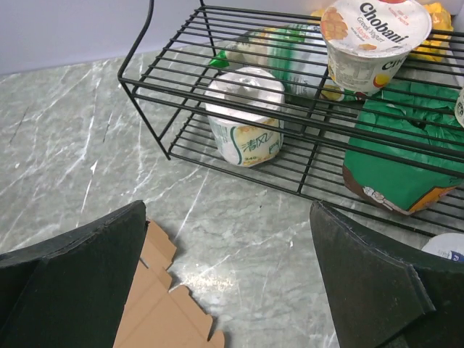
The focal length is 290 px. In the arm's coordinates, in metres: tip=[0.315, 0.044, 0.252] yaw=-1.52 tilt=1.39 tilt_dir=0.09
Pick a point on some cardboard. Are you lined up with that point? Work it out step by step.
Cardboard: pixel (163, 318)
Where the gripper would land if it went straight down: (277, 280)
Gap right in the image: about -0.148 m
Gap up in the image: about -0.042 m
Image right, in the arm's axes = (cos(yaw), sin(yaw)) = (cos(-1.52), sin(-1.52)) = (0.051, -0.999)
Image up, in the arm's axes = (-sin(yaw), cos(yaw)) = (0.999, 0.051)
Move = gap right * image right + gap up * image up = -0.148 * (0.051, -0.999) + (-0.042) * (0.999, 0.051) = (-0.050, 0.146) m
Target = tip + move = (0.315, 0.044) + (-0.050, 0.146) = (0.265, 0.190) m
Distance to move = sqrt((-0.050)^2 + 0.146^2) = 0.154 m
Lined up (within 0.02 m)? 0.154 >= 0.02, so no
